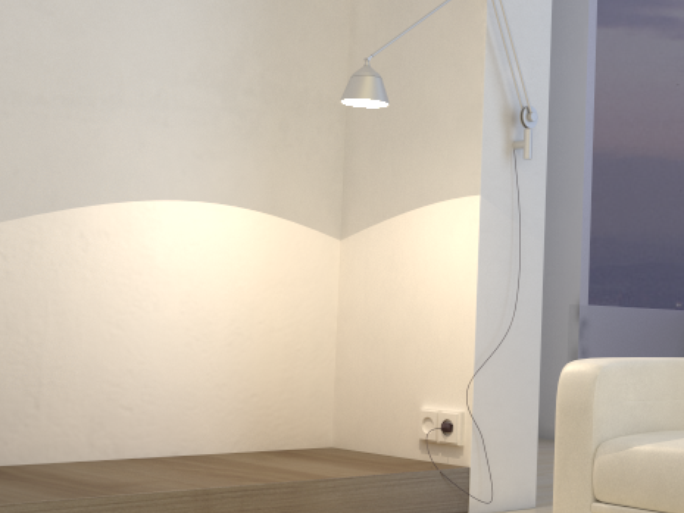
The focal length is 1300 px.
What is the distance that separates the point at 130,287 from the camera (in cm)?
435

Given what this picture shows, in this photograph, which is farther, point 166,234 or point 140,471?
point 166,234

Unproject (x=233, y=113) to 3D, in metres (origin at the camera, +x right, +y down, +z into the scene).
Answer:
(-0.38, -0.50, 4.63)

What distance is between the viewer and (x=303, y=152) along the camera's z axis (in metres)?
4.84

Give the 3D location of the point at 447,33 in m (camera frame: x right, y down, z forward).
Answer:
(0.38, -0.79, 4.60)

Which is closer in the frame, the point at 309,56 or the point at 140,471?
the point at 140,471

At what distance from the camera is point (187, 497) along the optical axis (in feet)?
11.9

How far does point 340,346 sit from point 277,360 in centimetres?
29

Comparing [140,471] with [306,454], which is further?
[306,454]

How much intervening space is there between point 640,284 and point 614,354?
10.5 ft

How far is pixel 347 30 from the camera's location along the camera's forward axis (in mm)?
4991

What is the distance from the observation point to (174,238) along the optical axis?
4464mm

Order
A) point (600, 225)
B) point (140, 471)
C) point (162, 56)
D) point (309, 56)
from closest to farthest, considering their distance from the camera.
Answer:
point (140, 471) → point (162, 56) → point (309, 56) → point (600, 225)

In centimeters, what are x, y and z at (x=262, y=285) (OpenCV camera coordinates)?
(-28, 11, 471)

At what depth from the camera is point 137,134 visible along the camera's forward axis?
4.37m

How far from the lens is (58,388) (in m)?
4.17

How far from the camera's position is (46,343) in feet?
13.6

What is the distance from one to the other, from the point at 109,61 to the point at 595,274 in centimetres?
697

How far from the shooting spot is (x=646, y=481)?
3175mm

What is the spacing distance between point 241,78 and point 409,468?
1491 mm

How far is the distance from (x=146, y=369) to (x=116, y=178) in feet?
2.10

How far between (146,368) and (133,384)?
71mm

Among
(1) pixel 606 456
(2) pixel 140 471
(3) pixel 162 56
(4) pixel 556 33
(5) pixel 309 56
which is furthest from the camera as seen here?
(4) pixel 556 33
